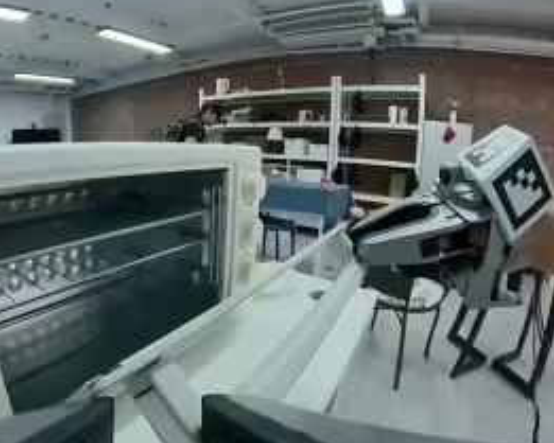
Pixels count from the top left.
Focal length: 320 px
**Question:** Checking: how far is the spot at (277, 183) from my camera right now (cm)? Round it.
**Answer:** ~273 centimeters

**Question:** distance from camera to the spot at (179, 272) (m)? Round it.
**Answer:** ~0.48 meters

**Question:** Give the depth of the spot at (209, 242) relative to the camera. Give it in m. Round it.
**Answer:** ~0.45 meters

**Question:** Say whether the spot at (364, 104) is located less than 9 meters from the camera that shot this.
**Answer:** yes

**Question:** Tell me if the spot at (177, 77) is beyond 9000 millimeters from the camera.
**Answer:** no

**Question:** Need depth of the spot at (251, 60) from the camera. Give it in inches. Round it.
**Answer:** ~177 inches

